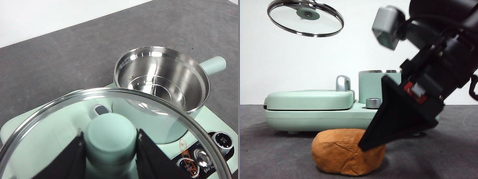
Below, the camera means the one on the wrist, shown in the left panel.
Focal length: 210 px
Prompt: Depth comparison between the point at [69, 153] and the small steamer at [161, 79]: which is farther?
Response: It's the small steamer at [161, 79].

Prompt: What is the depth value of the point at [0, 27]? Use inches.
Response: Close to 22.0 inches.

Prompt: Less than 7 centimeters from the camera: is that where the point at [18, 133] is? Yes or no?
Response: No

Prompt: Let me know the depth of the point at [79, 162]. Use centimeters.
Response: The depth is 9.5 centimeters.

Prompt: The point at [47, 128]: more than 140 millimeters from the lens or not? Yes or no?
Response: Yes

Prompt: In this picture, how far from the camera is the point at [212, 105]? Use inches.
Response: Maybe 20.2 inches.

